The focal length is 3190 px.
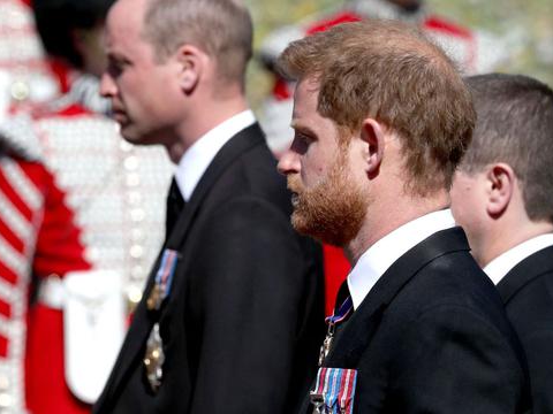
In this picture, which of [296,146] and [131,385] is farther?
[131,385]

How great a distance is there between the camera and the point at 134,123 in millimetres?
7225

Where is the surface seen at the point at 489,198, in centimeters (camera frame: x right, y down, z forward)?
(44, -2, 661)

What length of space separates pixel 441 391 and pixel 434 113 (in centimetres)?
51

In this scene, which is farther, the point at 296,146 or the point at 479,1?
the point at 479,1

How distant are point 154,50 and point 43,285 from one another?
68.2 inches

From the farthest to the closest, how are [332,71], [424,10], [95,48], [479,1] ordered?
[479,1]
[424,10]
[95,48]
[332,71]

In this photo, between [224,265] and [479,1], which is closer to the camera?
[224,265]

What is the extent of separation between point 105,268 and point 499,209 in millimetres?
2323

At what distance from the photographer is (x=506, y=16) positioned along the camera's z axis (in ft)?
71.2

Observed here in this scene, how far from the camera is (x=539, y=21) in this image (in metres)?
22.0

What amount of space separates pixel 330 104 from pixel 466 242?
1.06 feet

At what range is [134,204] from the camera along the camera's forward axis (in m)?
8.70

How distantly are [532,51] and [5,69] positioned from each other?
398 inches

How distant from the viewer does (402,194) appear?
16.7 feet

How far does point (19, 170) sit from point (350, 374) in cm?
371

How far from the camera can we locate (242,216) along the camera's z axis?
656cm

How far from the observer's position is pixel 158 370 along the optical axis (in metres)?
6.69

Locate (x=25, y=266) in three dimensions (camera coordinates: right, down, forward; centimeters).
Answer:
(-69, 16, 884)

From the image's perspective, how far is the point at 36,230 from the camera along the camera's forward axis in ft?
28.6

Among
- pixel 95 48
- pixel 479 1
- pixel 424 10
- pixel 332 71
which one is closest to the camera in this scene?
pixel 332 71

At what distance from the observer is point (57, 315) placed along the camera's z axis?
29.0 ft

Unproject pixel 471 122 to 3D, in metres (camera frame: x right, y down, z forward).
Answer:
(0.31, -0.14, 5.13)
